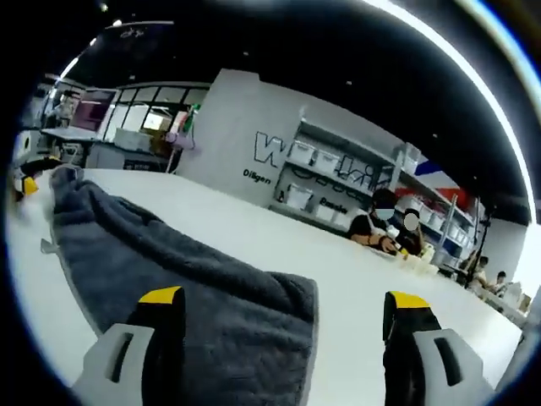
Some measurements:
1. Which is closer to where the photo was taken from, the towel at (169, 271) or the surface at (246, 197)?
I'd say the towel at (169, 271).
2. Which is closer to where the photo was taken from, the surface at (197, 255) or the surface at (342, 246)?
I'd say the surface at (197, 255).
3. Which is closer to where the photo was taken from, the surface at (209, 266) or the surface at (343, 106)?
I'd say the surface at (209, 266).
